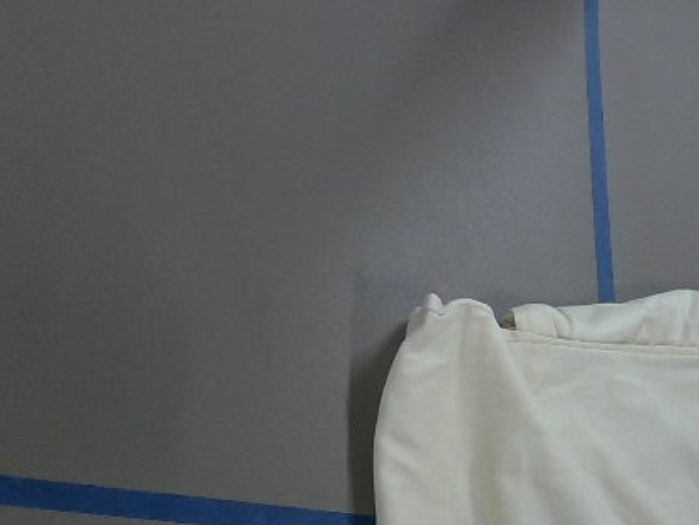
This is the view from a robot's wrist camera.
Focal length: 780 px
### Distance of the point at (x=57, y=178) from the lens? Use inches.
12.8in

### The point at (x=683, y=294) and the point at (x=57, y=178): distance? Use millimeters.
298mm

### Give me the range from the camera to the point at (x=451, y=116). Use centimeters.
40.1cm

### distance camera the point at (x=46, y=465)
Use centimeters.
27.9cm

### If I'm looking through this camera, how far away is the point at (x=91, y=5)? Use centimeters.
36.1cm

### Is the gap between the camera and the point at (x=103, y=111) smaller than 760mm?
Yes

